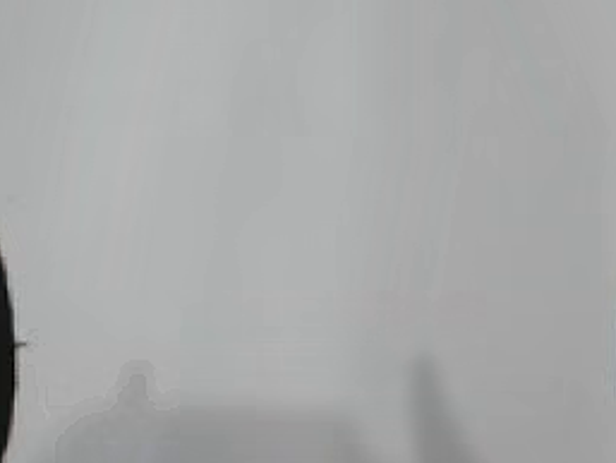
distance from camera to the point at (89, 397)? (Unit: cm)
Estimated at 29.8 centimetres.
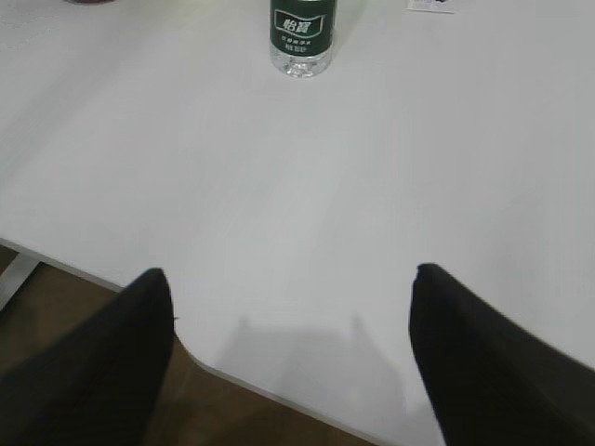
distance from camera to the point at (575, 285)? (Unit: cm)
Estimated at 30.7 centimetres.
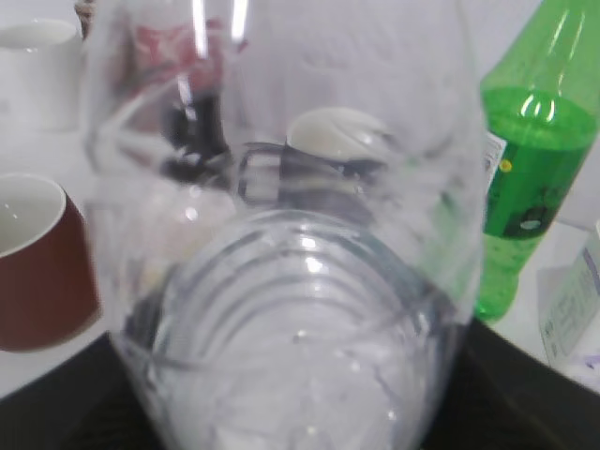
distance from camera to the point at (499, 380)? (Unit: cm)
Estimated at 7.2 centimetres.
